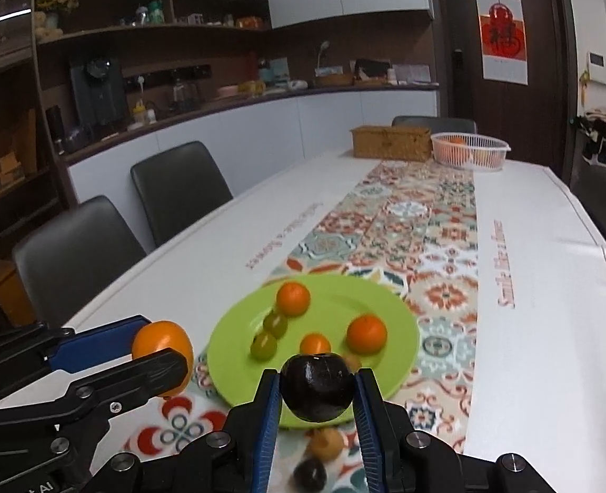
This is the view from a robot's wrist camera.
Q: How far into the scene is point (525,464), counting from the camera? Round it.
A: That's 2 in.
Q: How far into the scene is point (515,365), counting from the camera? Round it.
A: That's 10 in.
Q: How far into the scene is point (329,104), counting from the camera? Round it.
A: That's 77 in.
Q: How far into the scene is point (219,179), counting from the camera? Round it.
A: That's 50 in.
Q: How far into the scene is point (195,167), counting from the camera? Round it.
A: That's 47 in.
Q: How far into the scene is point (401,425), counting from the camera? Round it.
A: That's 3 in.
